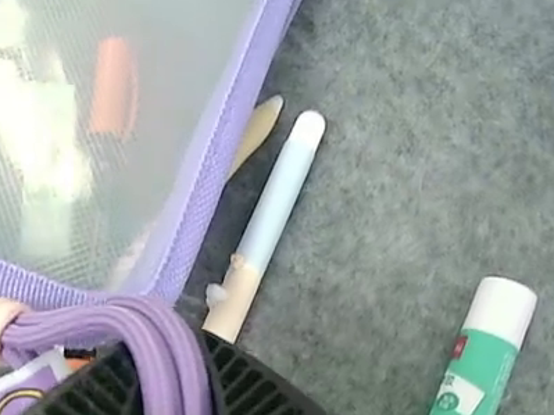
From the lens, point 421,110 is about 254 mm away.
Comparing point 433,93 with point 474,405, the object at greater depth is point 433,93.
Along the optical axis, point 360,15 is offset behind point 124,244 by 47 mm.
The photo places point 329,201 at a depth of 236 mm.
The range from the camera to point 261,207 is 225 mm.
